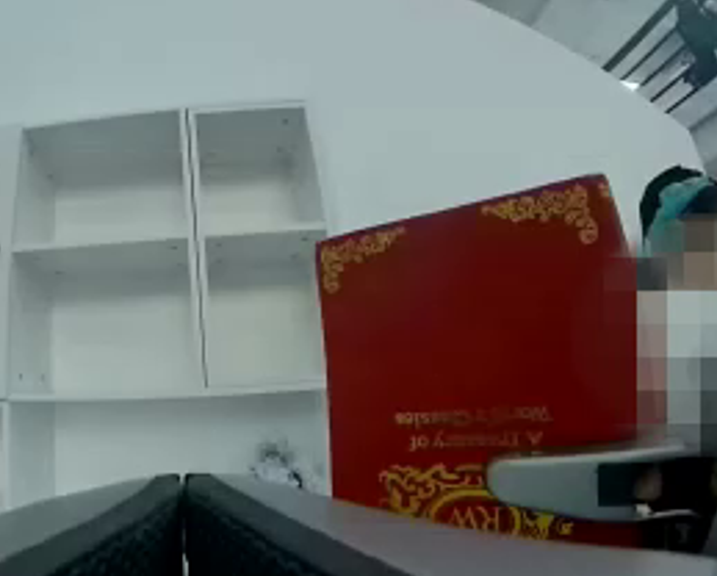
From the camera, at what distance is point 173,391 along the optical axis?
0.720m

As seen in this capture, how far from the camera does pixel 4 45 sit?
95.6cm

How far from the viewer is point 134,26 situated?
113.2 centimetres

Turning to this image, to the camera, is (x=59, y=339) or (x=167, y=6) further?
(x=167, y=6)

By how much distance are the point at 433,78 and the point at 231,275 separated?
0.989m

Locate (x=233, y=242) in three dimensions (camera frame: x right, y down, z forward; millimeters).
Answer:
(-260, -100, 875)

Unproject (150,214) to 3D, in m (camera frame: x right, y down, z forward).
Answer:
(-0.530, -0.199, 0.995)

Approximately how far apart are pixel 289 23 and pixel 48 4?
90.3 cm

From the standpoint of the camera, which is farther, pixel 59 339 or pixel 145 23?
pixel 145 23

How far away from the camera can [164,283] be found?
0.970 metres

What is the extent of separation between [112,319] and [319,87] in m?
0.950

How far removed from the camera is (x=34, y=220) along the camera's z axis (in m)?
0.774

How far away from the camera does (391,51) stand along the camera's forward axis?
4.676ft

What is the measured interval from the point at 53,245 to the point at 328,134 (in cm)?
84.4

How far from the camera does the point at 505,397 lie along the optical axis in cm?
23.2

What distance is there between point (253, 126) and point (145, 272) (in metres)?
0.460

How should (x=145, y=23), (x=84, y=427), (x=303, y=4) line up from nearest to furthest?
(x=84, y=427) < (x=145, y=23) < (x=303, y=4)

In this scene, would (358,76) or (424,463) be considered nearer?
(424,463)

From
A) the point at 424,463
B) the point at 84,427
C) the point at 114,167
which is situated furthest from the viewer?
the point at 114,167

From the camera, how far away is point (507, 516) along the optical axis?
225mm

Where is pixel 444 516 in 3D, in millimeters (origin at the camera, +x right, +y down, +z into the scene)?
(55, 127, 237)

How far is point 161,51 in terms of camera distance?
44.79 inches

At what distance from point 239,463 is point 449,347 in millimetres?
856
